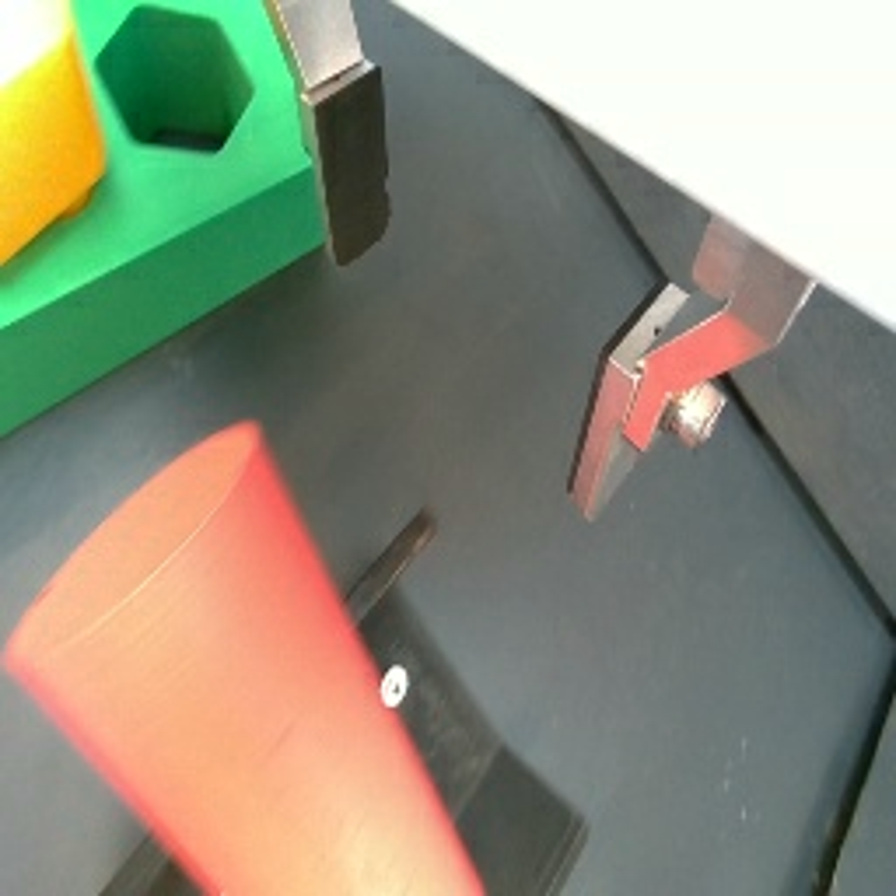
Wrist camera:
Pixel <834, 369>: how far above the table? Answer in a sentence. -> It's 39 millimeters up.
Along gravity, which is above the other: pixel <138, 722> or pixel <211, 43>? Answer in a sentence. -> It's pixel <138, 722>.
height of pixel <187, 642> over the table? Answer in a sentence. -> Its height is 117 millimeters.
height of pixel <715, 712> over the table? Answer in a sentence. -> Its height is 0 millimeters.
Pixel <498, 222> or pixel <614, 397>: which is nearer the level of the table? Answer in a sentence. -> It's pixel <498, 222>.
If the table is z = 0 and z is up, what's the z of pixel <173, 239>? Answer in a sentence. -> Its height is 49 millimeters.
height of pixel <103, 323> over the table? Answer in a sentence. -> It's 29 millimeters up.
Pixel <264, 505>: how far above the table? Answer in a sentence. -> Its height is 114 millimeters.
